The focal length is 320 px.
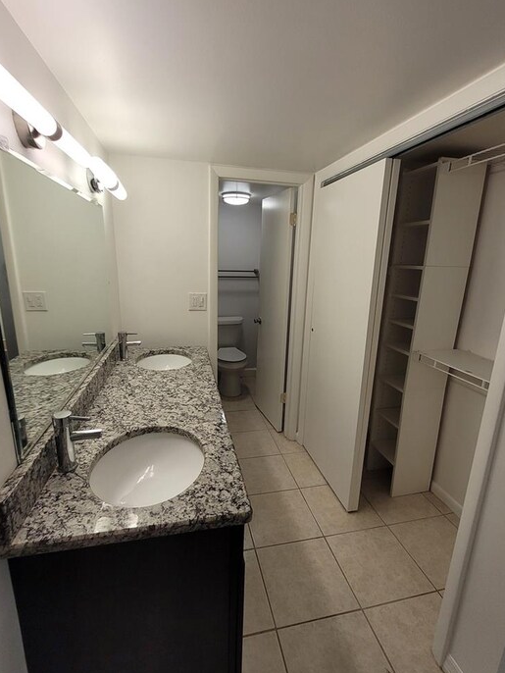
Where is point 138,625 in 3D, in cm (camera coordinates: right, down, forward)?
(-30, 76, 85)

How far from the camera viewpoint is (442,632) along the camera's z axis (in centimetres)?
117

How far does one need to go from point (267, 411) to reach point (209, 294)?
1289mm

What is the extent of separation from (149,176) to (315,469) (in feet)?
7.56

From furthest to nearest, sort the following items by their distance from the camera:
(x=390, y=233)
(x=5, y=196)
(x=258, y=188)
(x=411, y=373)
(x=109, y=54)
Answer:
1. (x=258, y=188)
2. (x=411, y=373)
3. (x=390, y=233)
4. (x=109, y=54)
5. (x=5, y=196)

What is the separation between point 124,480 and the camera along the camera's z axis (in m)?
1.11

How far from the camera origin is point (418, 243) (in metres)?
1.95

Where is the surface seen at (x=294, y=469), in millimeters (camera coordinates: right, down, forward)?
(312, 961, 2299)

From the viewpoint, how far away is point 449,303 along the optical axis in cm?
180

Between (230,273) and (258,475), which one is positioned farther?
(230,273)

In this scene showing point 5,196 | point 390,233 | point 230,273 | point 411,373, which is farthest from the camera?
point 230,273

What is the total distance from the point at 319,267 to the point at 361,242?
1.69 feet

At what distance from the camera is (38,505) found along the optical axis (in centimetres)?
83

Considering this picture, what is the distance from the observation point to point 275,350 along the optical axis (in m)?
2.78

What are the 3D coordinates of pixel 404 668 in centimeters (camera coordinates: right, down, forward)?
(58, 125, 119)

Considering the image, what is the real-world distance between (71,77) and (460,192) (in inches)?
72.0

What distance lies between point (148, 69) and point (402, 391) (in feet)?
6.38

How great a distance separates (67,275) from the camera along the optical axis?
1.22m

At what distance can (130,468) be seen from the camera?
1.16 meters

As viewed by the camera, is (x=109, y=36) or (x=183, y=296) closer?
(x=109, y=36)

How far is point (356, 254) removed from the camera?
1713 mm

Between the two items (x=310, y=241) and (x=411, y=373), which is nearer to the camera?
(x=411, y=373)

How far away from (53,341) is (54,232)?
38 centimetres
